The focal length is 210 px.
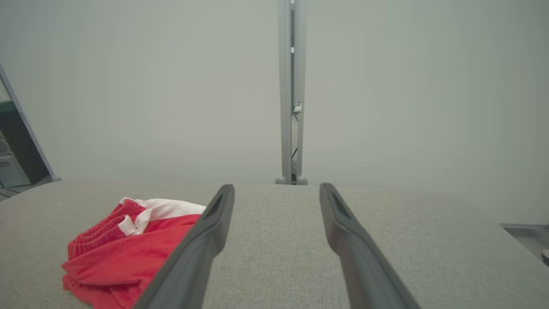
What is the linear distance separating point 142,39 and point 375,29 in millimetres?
661

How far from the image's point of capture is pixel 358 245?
7.0 centimetres

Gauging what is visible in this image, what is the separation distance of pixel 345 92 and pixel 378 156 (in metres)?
0.243

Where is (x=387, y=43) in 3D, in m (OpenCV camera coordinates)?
(0.305, -0.345, 0.556)

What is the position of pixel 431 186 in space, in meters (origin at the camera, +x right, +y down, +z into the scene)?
(0.544, 0.052, 0.719)

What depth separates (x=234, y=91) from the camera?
66.1 centimetres

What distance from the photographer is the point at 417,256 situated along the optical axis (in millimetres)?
275

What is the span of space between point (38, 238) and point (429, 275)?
1.867 ft

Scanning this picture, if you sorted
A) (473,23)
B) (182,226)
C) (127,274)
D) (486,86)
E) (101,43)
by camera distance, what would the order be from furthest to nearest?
(101,43), (486,86), (473,23), (182,226), (127,274)

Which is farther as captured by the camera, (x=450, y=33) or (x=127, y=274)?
(x=450, y=33)

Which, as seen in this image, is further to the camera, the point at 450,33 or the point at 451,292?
the point at 450,33

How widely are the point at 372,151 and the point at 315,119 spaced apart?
21.9cm

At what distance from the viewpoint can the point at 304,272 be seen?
25.5 cm

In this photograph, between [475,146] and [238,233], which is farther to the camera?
[475,146]

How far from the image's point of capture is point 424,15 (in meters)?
0.516

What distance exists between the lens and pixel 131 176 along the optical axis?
838mm

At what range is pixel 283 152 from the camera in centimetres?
73.9

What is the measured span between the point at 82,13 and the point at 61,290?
77.1 cm

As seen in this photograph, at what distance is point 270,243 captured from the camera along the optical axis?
30.0 centimetres

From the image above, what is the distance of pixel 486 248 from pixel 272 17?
668 millimetres

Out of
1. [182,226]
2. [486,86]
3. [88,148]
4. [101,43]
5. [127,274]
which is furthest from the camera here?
[88,148]

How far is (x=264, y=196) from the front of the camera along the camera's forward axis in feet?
1.397

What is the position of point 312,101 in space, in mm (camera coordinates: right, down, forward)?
(120, -216, 653)
